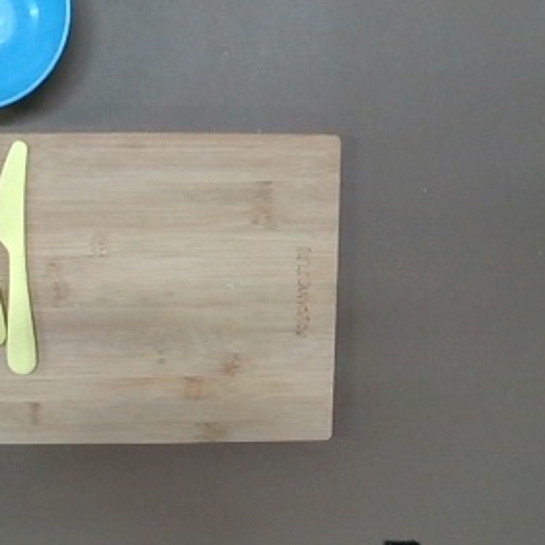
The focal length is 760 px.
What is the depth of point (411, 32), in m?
0.556
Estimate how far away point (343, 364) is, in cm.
59.6
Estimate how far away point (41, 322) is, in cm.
56.7
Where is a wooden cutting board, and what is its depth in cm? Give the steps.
Position in the image: (183, 250)
Edges: (118, 135), (118, 442)
Span in pixels = 442 - 135 = 307 px
True span ~ 23.4 cm
Depth = focal length * true span / span in pixels = 760 * 23.4 / 307 = 57.9 cm
